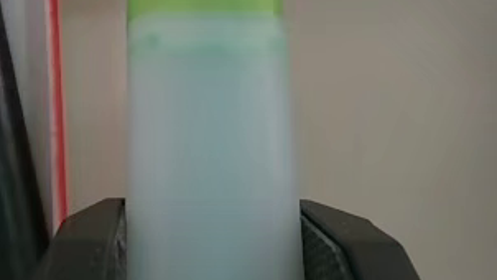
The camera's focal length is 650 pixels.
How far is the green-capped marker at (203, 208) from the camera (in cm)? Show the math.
Physical size ≈ 2.3 cm
Edges: (127, 208), (298, 208)
Size in pixels = 298 - 127 = 171 px
Distance = focal length * physical size / size in pixels = 650 * 2.3 / 171 = 8.7 cm
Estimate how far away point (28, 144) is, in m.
0.14
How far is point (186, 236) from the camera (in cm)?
8.5
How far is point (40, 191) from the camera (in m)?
0.14
